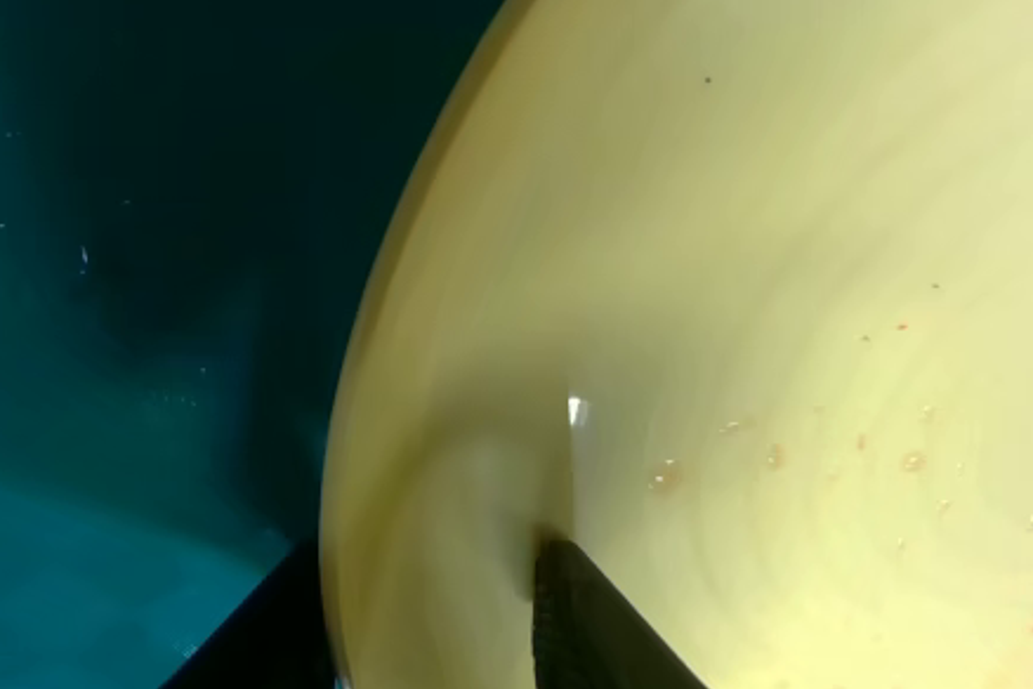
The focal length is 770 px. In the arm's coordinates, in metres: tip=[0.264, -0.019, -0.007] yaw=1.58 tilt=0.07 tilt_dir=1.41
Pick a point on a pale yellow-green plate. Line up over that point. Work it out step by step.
Pale yellow-green plate: pixel (774, 338)
Where the gripper would land: (433, 575)
Error right in the picture ≈ 0.040 m
Error up in the picture ≈ 0.029 m
Picture right, in the arm's axes = (cos(yaw), sin(yaw)) = (cos(1.58), sin(1.58)) = (-0.009, 1.000)
Picture up, in the arm's axes = (-sin(yaw), cos(yaw)) = (-1.000, -0.009)
Move = error right · picture right + error up · picture up = 0.040 · (-0.009, 1.000) + 0.029 · (-1.000, -0.009) = (-0.029, 0.040) m
Goal = tip + move = (0.264, -0.019) + (-0.029, 0.040) = (0.235, 0.021) m
Length of the move = √((-0.029)² + 0.040²) = 0.049 m
Lined up to begin with (within 0.02 m)? 0.049 ≥ 0.02, so no
